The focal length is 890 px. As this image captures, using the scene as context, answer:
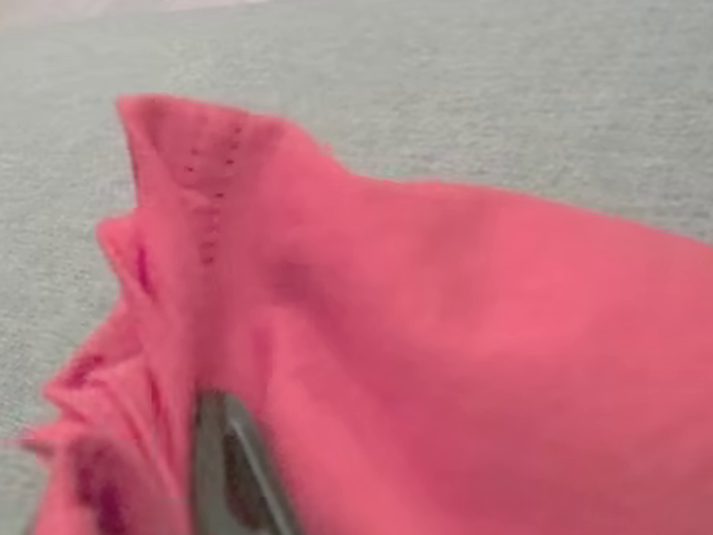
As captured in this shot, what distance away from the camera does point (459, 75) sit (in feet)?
0.91

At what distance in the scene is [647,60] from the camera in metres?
0.26

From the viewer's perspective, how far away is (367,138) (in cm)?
26.2

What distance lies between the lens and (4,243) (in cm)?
27.8

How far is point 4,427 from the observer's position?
21.2 centimetres

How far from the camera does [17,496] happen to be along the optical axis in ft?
0.63

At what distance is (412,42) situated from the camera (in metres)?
0.31

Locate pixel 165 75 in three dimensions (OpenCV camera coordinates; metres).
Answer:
(-0.074, -0.074, 0.344)

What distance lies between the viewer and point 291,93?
0.30 m

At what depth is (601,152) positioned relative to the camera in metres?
0.23
